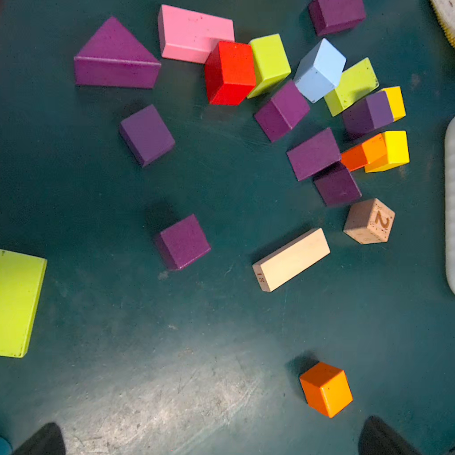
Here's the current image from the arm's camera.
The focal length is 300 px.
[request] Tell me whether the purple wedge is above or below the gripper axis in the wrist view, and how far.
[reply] Up: 11 centimetres
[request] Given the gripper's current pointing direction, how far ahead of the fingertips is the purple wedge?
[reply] 17 centimetres
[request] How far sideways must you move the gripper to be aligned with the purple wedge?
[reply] Left: 6 centimetres
